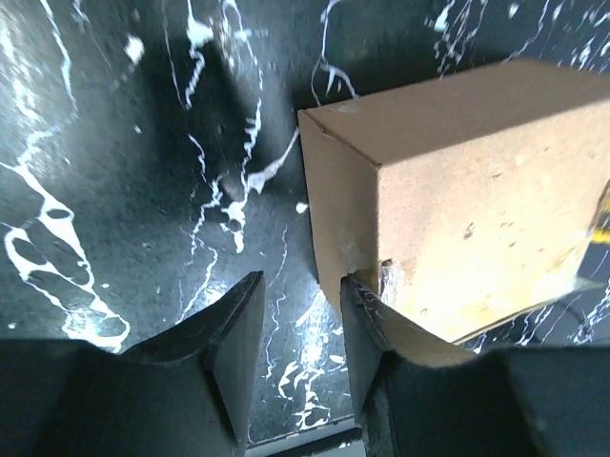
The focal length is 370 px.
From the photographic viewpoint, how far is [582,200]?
5.81 inches

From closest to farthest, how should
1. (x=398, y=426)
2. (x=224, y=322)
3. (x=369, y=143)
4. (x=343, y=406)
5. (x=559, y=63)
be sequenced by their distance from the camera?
(x=398, y=426), (x=224, y=322), (x=369, y=143), (x=559, y=63), (x=343, y=406)

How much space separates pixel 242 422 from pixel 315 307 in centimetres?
11.8

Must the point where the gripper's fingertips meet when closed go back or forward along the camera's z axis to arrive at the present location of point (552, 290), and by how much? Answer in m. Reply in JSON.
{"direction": "forward", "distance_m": 0.028}

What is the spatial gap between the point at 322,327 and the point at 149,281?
108mm

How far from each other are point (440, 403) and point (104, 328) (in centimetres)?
16.5

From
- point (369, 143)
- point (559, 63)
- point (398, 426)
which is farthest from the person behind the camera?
point (559, 63)

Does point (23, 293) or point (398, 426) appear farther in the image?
point (23, 293)

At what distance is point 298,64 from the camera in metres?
0.14

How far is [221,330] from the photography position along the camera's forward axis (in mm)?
86

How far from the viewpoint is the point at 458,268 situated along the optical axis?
0.14m

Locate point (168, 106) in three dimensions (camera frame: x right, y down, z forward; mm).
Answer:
(-49, -44, 130)

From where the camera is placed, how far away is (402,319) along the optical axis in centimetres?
9.5

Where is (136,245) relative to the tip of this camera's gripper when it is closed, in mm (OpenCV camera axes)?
(-69, -14, 5)

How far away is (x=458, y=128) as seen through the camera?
0.381 feet

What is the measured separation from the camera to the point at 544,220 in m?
0.15

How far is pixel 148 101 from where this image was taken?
12.7 cm

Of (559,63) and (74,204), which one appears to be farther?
(559,63)

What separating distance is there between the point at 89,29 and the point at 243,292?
0.305 feet

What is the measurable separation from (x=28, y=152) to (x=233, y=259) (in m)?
0.09

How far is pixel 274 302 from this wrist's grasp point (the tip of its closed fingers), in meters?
0.06

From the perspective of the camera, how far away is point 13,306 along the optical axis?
0.15 metres

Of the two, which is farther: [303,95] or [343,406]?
[343,406]

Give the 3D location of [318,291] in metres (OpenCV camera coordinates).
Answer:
(0.007, 0.034, 0.210)

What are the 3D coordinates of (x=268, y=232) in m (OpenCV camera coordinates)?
(-0.018, 0.000, 0.175)

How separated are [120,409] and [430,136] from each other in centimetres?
10.5

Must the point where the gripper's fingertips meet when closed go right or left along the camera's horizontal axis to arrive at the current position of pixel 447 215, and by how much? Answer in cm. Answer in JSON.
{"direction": "right", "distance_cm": 4.9}
